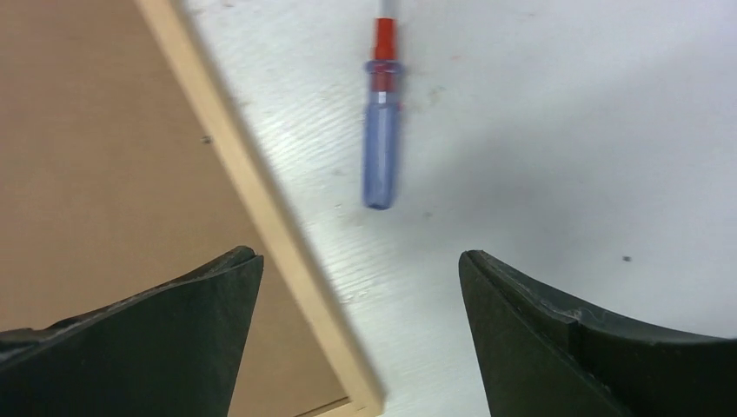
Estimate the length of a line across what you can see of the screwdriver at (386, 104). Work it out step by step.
Real size ~ 1.8 cm
Opposite edges: (368, 104), (399, 105)
Apparent size = sqrt((399 - 368)**2 + (105 - 104)**2) = 31 px
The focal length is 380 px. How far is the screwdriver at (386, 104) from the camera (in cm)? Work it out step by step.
Distance from the camera = focal length * real size / apparent size = 380 * 1.8 / 31 = 22.1 cm
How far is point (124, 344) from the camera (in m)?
0.067
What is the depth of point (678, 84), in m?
0.203
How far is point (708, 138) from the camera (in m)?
0.206
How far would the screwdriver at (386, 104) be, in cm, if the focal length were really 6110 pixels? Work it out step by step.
Distance from the camera = focal length * real size / apparent size = 6110 * 1.8 / 31 = 354.8 cm
